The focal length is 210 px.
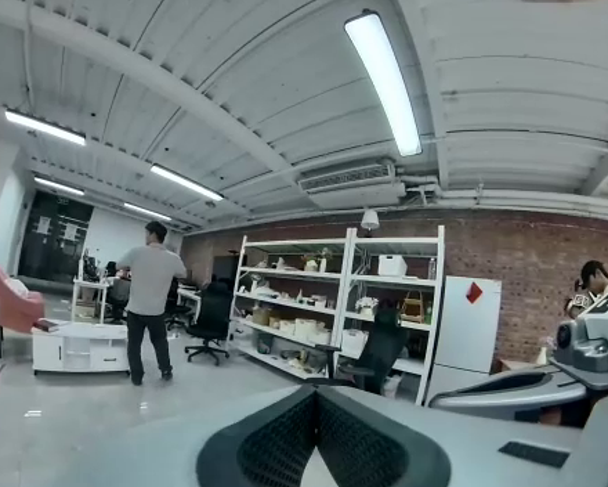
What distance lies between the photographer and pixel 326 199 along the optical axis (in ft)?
10.242

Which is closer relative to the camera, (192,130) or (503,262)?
(503,262)

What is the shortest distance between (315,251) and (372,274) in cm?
91.1

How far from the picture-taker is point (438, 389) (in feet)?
4.606

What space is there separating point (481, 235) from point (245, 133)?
10.117ft

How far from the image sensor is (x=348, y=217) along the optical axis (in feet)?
10.990

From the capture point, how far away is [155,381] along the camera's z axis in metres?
1.610

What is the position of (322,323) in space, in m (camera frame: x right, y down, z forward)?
(0.253, 1.083, 2.689)

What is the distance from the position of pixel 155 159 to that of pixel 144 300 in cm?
262.4

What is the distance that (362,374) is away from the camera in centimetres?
105.3

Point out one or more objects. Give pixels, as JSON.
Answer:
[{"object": "ribbed white ceiling", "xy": [191, 44]}, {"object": "brick wall", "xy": [549, 258]}]

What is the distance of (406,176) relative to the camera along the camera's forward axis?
243.5cm

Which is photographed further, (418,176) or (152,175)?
(152,175)

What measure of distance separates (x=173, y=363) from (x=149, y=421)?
1296 millimetres

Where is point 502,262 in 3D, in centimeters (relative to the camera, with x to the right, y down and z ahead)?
(235.1, 12.1, 189.6)

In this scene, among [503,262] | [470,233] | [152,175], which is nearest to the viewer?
[503,262]

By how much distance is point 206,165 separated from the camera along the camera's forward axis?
3.204 metres

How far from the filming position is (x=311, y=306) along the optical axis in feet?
8.090
